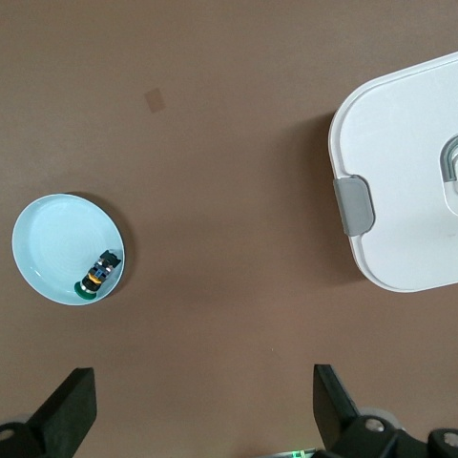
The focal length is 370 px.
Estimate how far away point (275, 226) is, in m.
0.567
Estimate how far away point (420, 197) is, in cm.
38.9
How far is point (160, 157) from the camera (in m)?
0.554
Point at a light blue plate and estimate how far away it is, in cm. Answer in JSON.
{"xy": [62, 233], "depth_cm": 59.4}
